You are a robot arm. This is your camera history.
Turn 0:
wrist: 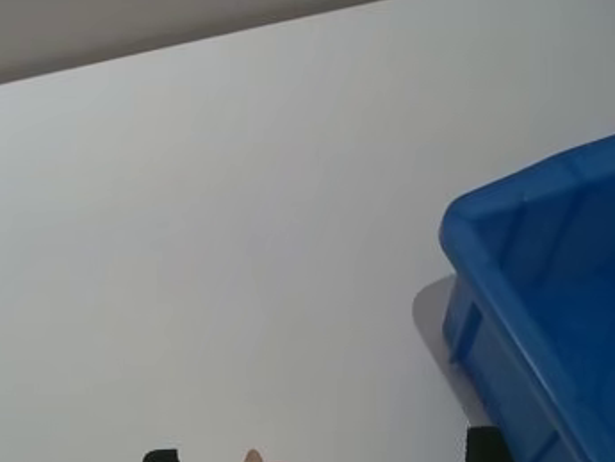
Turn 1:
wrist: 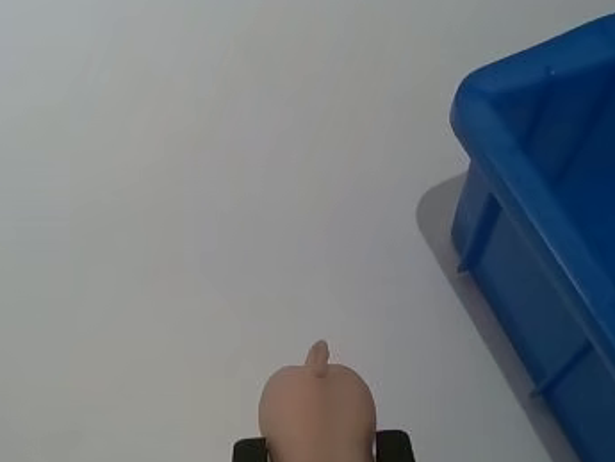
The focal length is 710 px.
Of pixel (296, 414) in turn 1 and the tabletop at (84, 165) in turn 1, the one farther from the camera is the tabletop at (84, 165) in turn 1.
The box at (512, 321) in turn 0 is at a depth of 19.1 centimeters.
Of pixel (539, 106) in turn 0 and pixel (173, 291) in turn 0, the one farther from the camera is pixel (539, 106) in turn 0.
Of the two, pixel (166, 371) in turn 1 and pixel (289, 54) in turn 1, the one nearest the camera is pixel (166, 371) in turn 1.
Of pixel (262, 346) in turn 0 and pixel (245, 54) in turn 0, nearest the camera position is pixel (262, 346) in turn 0.
